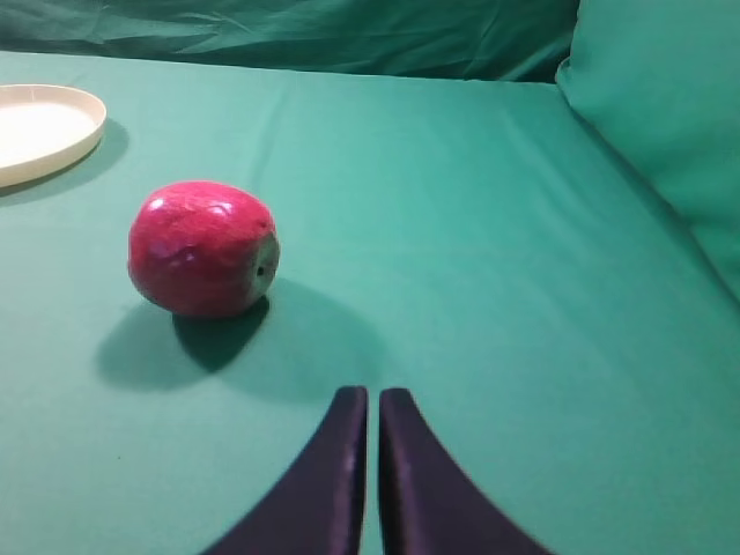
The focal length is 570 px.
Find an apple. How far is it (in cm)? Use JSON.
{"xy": [204, 248], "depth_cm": 28.9}
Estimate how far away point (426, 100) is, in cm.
62.3
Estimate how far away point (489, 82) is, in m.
0.673
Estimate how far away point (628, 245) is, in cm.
41.6
